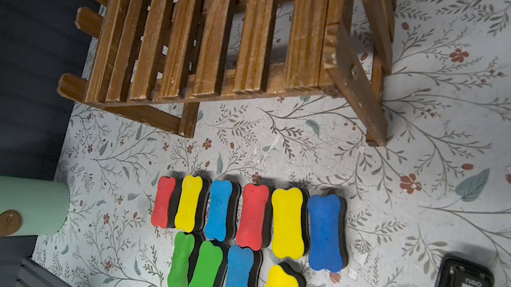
(1) Which one is farther, camera-wise: the blue eraser at [326, 208] or the red eraser at [166, 184]?
Solution: The red eraser.
(2) Does the blue eraser at [326, 208] stretch wider than 0.02 m?
Solution: Yes.
(3) Work out how far the yellow eraser at [288, 200] is from the camera's viewpoint. Answer in m. A rough figure will do.
Solution: 0.29 m.
